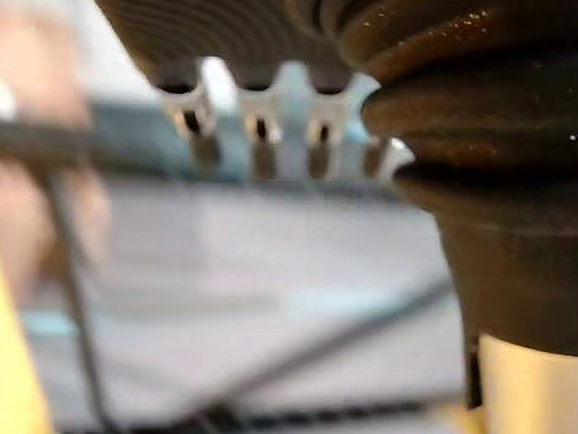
What's the spatial distance between the spot at column 108, row 11 and the spot at column 361, row 94? In meters, please. Roughly is fine. Just the number. Answer: 0.07
Give me the depth of the spot at column 535, row 385. In meters, please. Roughly is fine. Just the number. Answer: 0.08
How far from the camera would you say the spot at column 335, row 48 is? In meters, please. Roughly is fine. Just the number. Answer: 0.09
is the spot at column 361, row 94 more distant from the lens than the spot at column 341, row 56
Reply YES or NO. Answer: YES
I'm checking: the spot at column 397, row 27 further than 0.1 m from the camera? Reply YES or NO. Answer: NO
How far back from the lens is the spot at column 518, row 394? In meters, please. Roughly is fine. Just the number. Answer: 0.08
